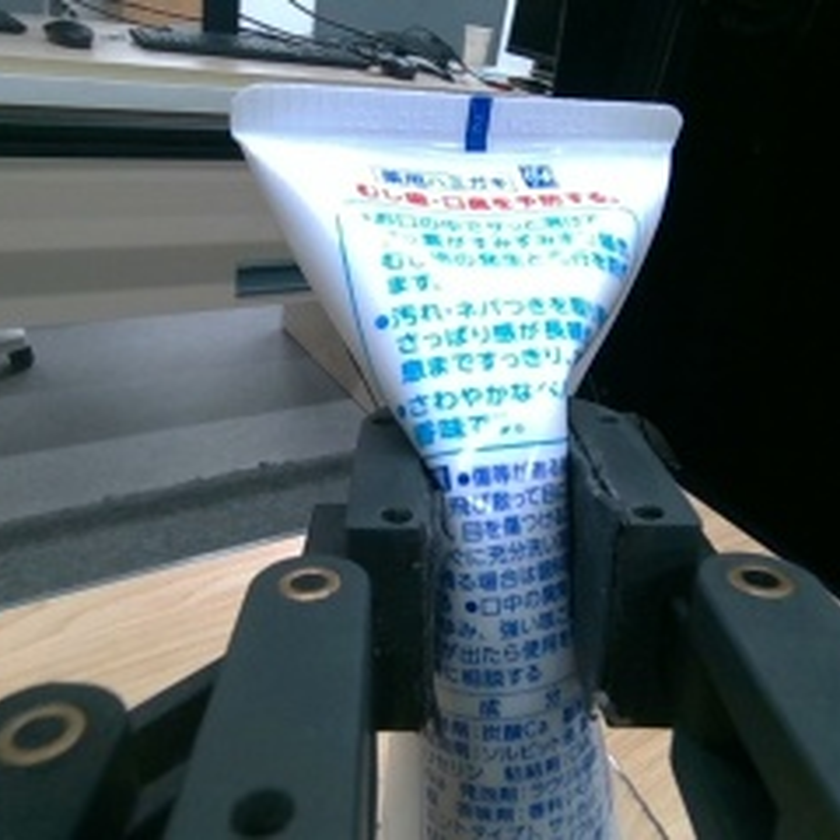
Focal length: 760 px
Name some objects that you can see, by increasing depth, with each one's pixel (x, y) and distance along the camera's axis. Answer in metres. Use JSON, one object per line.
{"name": "black computer mouse", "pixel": [61, 33], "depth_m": 1.025}
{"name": "black keyboard", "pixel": [159, 40], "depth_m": 1.131}

